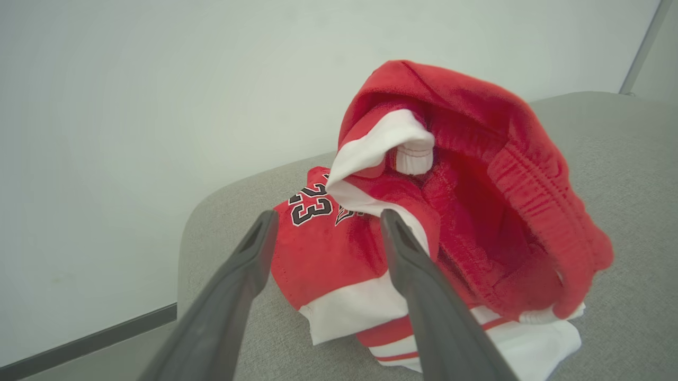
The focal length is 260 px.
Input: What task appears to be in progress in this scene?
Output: The gripper appears to be positioned to pick up or handle a crumpled garment.
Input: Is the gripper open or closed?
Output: The gripper is open, with a clear gap between its two fingers.
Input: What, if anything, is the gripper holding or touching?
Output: The gripper does not appear to be holding anything, although its fingers are in front of the clothing.
Input: What's the camera depth reading for pixel [166, 327]?
Output: 0.599 meters.
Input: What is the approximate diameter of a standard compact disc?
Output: About 12 centimetres
Input: Now determine: the grey seat at [624, 159] or pixel [614, 351], which is farther from the camera?
Output: The grey seat at [624, 159].
